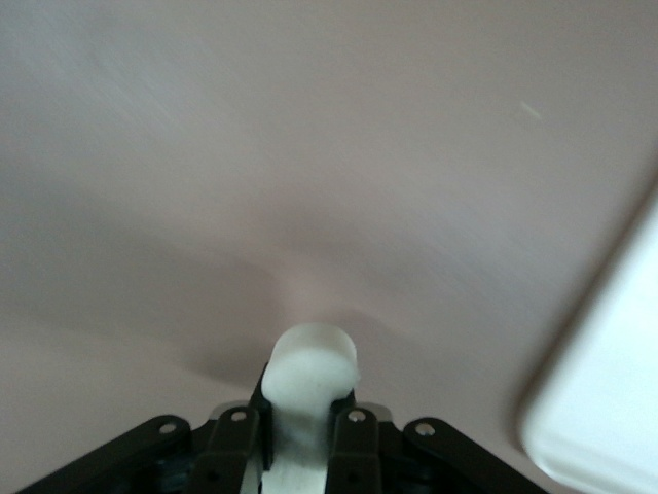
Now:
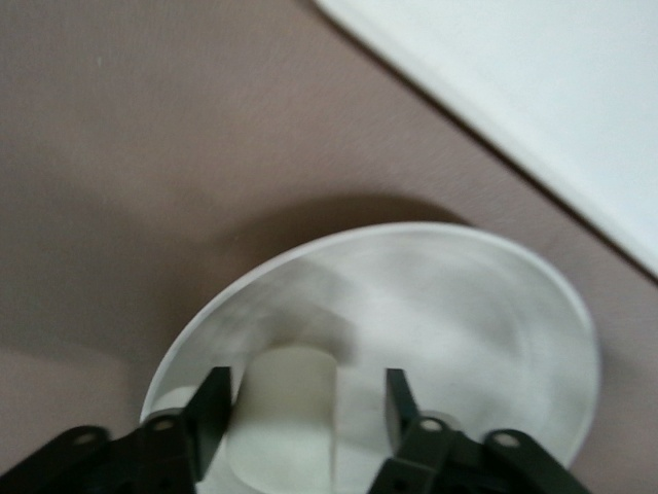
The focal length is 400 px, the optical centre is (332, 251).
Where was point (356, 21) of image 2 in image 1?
[564, 463]
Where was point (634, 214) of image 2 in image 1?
out of view
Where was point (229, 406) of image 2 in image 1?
on the gripper
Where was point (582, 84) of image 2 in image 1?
out of view
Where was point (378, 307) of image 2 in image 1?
out of view
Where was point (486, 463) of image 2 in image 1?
on the gripper
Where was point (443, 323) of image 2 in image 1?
out of view
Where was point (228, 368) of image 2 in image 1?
on the gripper
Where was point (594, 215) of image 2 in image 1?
out of view
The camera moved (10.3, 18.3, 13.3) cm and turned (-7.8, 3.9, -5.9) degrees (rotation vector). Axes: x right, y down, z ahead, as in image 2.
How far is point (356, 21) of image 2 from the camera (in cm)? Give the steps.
Same point in image 1: (564, 463)
Lens distortion: small
Without the rotation = (564, 463) rotated by (7.8, -3.9, 5.9) degrees = (498, 411)
Disparity in y = 411 - 21 = 390 px
Pixels from centre = 411 - 251 = 160 px
Depth = (focal length * move down - pixels from centre * move ahead) / disparity = (400 * 18.3 - 160 * 13.3) / 390 = (7320 - 2128) / 390 = 5192 / 390 = 13.3 cm
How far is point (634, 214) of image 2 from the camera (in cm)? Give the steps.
Same point in image 1: out of view, so can't triangulate
Depth by eye ≈ 17.4 cm
